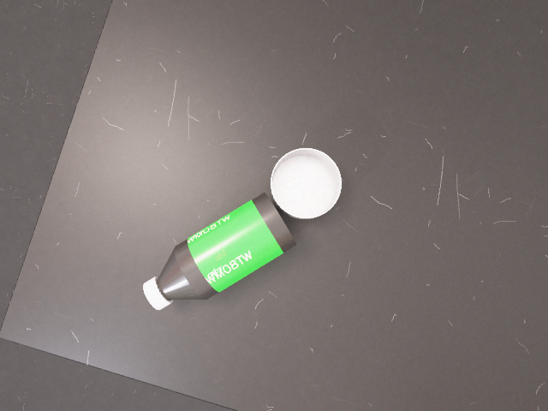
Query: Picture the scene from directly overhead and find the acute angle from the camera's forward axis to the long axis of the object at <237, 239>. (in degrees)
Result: about 60°
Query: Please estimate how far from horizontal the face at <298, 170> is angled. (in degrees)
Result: about 0°
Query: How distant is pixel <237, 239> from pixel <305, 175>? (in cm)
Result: about 11.0 cm
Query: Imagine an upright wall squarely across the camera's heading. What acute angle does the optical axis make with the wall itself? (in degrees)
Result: about 4°
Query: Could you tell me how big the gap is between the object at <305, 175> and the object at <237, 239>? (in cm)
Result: about 0.5 cm
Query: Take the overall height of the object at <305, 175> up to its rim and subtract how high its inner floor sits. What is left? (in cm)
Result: about 3.0 cm
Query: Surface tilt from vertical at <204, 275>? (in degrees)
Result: about 73°
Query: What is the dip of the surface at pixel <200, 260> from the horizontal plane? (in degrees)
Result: about 8°
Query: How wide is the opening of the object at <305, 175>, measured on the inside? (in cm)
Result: about 6.8 cm
